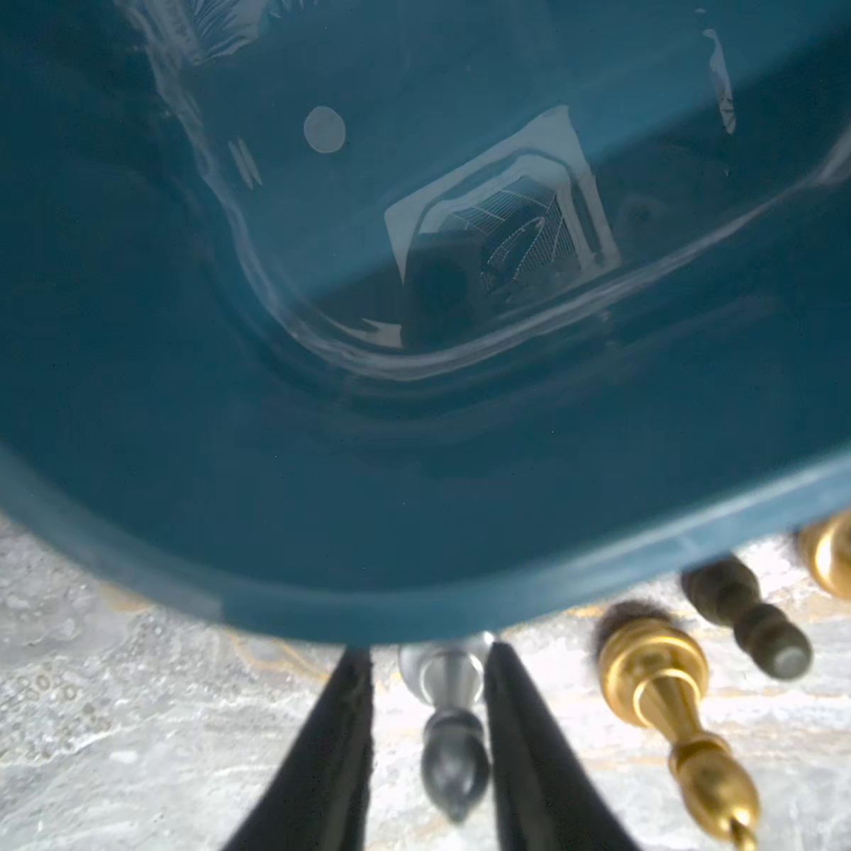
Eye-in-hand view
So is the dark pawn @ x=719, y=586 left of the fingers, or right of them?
Right.
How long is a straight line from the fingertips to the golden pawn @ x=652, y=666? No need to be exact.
About 5 centimetres.
